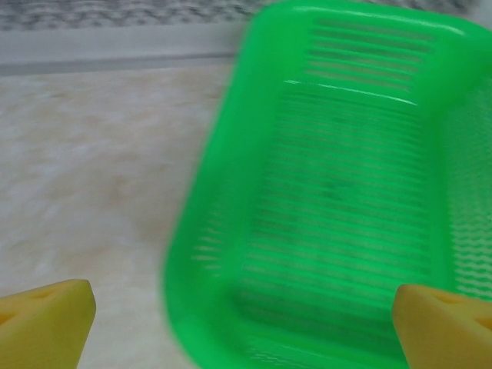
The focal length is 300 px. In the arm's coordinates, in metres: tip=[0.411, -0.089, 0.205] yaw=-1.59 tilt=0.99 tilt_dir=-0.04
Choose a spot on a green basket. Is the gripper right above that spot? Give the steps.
Green basket: pixel (342, 188)
Spot straight below the gripper: (235, 340)
Offset right in the image ≈ 0.112 m
Offset up in the image ≈ 0.147 m
Image right, in the arm's axes = (cos(yaw), sin(yaw)) = (cos(-1.59), sin(-1.59)) = (-0.019, -1.000)
Image up, in the arm's axes = (-sin(yaw), cos(yaw)) = (1.000, -0.019)
Move = offset right × image right + offset up × image up = 0.112 × (-0.019, -1.000) + 0.147 × (1.000, -0.019) = (0.145, -0.115) m
Target = tip + move = (0.411, -0.089) + (0.145, -0.115) = (0.556, -0.204) m
Distance to move = √(0.145² + (-0.115)²) = 0.185 m
Lined up (within 0.02 m)? 0.185 ≥ 0.02, so no
